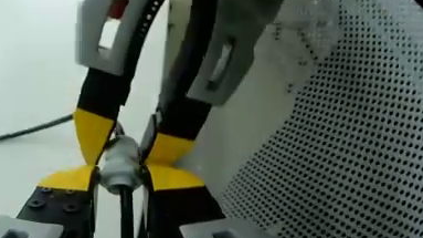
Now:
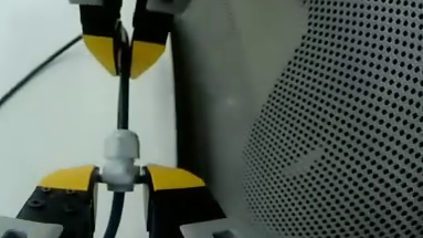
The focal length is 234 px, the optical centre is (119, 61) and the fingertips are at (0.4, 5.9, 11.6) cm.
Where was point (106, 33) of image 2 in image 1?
[107, 114]
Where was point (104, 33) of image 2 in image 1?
[104, 113]
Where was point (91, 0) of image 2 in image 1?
[108, 66]
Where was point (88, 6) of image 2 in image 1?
[102, 72]
